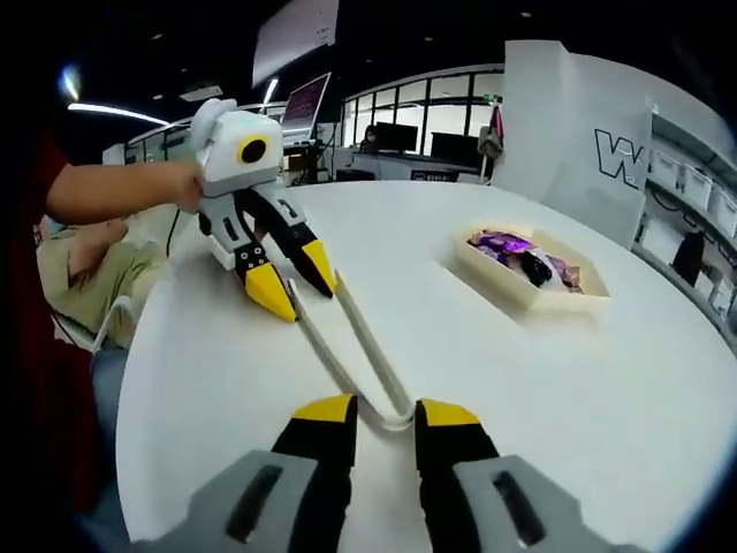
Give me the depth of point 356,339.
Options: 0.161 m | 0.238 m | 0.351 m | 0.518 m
0.161 m
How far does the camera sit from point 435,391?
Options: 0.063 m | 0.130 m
0.130 m
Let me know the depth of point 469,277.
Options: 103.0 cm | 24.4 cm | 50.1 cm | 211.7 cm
24.4 cm
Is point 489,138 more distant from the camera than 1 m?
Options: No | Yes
Yes
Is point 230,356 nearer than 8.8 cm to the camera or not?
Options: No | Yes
No
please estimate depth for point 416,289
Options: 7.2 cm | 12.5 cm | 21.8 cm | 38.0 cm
21.8 cm
